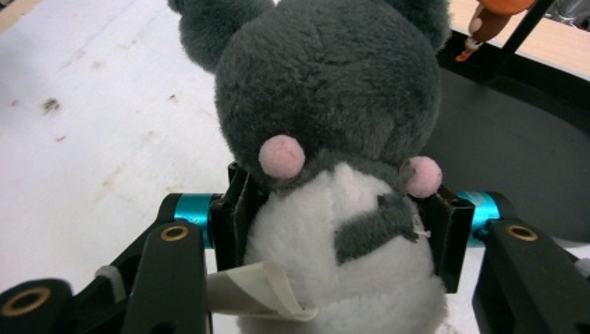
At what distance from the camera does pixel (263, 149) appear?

approximately 7.3 centimeters

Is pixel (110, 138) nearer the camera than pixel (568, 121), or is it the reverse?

pixel (568, 121)

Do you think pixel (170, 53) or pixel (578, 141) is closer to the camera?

pixel (578, 141)

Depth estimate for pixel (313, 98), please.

approximately 7.0 centimeters

